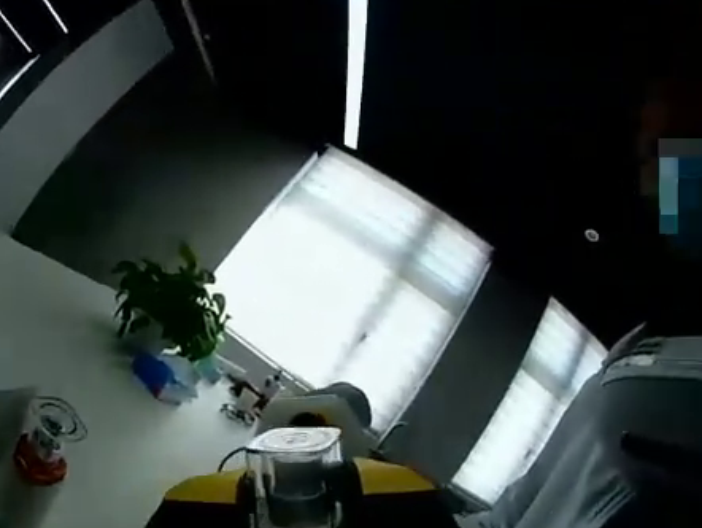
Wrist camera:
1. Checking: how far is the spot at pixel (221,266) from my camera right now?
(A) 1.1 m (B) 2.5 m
B
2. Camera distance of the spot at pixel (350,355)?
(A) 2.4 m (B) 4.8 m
A
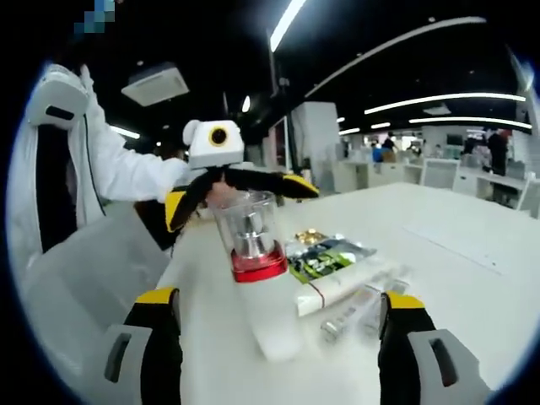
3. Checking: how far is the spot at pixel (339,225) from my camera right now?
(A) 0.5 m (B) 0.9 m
A
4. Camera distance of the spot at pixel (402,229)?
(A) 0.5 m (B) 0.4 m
B
